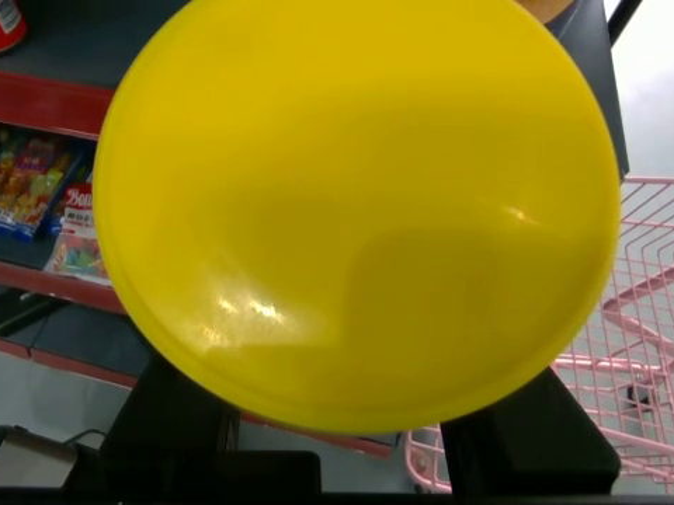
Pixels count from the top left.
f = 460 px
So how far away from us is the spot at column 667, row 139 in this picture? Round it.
About 172 cm.
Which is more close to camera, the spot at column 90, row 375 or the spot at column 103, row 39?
Should be the spot at column 103, row 39.
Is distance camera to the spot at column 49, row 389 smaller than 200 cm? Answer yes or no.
Yes.
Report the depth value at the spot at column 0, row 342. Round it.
Looks like 107 cm.
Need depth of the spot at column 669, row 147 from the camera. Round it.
The depth is 170 cm.
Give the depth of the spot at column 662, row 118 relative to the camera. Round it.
Maybe 176 cm.
